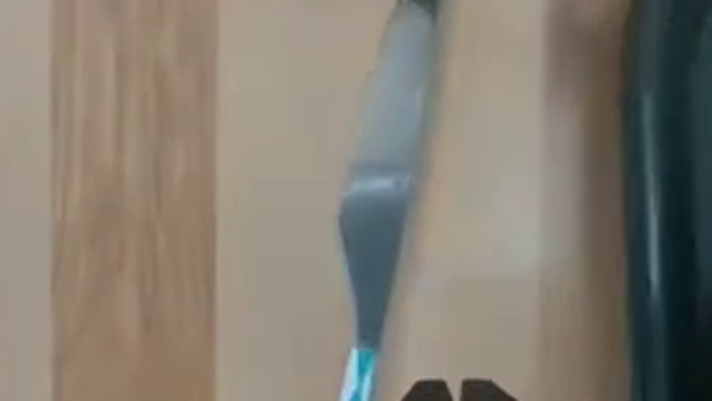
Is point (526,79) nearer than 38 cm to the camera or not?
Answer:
Yes.
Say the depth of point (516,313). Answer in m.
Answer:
Approximately 0.217 m.
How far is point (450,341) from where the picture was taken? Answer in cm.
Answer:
Approximately 21.8 cm.
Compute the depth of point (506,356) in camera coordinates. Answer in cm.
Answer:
Approximately 21.6 cm.
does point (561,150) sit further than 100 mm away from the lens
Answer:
Yes.
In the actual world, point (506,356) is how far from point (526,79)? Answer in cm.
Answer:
Approximately 7.4 cm.
